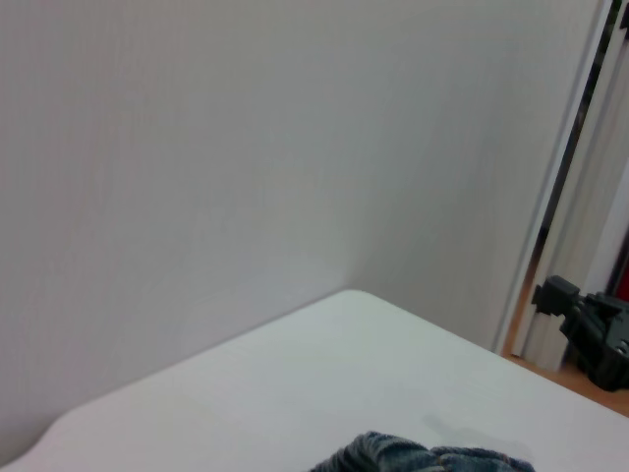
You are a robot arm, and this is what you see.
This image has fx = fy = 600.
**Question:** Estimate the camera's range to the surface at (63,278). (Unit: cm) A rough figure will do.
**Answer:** 40 cm

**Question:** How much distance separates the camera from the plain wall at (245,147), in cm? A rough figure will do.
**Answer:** 49 cm

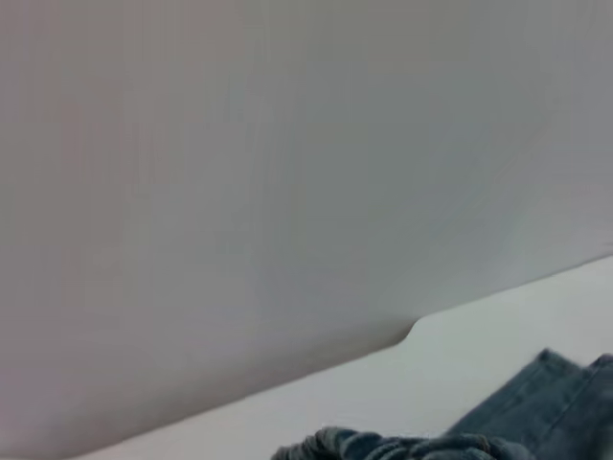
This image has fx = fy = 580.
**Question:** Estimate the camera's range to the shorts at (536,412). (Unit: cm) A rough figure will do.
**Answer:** 48 cm

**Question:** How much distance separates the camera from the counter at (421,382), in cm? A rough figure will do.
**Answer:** 51 cm

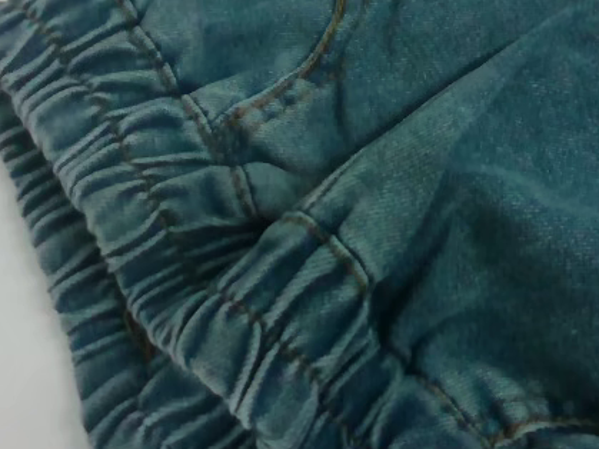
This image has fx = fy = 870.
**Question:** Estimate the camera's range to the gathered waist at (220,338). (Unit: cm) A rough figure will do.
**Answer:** 21 cm

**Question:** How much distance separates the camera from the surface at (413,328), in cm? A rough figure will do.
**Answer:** 23 cm

